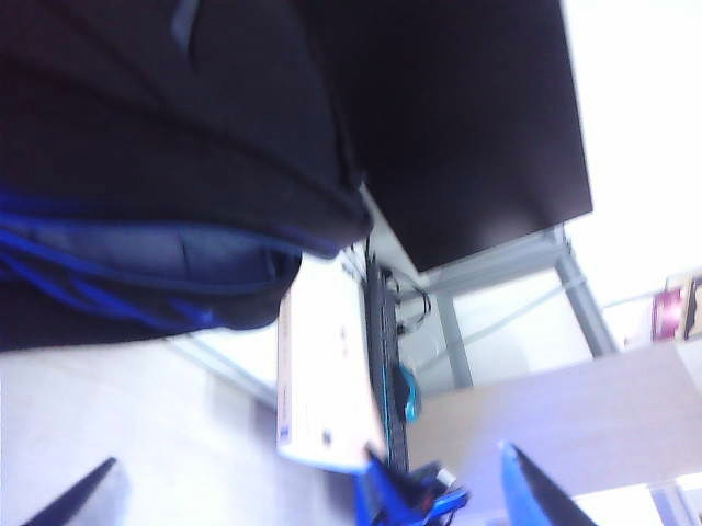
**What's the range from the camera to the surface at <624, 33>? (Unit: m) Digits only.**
0.715

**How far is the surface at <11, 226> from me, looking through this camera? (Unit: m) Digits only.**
0.217

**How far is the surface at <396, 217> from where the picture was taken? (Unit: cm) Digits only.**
81.3

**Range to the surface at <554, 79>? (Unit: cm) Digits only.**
64.3

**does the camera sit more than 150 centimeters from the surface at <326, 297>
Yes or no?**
No

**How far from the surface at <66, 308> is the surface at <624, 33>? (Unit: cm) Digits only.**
78.0

